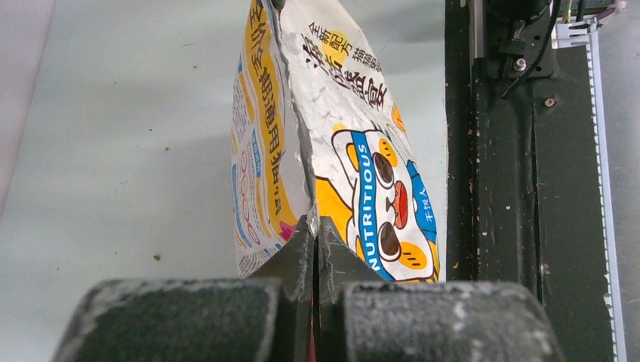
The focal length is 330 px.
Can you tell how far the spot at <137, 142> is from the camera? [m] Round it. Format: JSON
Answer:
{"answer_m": 0.50}
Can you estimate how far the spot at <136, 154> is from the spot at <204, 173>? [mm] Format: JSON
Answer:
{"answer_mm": 129}
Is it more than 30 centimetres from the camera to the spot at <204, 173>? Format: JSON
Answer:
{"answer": true}
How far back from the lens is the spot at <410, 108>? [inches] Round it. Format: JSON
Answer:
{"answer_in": 16}
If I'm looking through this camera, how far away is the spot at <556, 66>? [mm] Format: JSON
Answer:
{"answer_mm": 369}
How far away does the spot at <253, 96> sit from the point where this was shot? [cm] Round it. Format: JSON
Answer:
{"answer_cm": 21}
